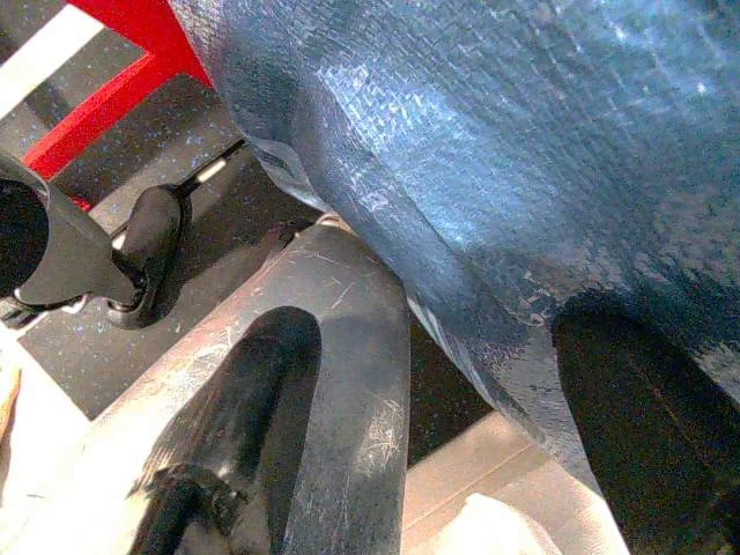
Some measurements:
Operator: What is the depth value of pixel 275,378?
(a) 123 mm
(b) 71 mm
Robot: b
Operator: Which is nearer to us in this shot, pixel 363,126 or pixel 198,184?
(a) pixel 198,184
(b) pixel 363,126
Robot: b
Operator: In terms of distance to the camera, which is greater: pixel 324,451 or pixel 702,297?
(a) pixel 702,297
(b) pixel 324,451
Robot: b
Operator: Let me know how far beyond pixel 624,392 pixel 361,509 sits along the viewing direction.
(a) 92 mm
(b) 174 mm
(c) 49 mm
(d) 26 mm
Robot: d
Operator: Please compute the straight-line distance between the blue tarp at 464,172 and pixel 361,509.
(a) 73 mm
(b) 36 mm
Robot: a
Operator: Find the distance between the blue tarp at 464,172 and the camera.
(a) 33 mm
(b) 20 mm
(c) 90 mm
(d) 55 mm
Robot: c
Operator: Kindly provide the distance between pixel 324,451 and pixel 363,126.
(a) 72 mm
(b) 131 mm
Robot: a
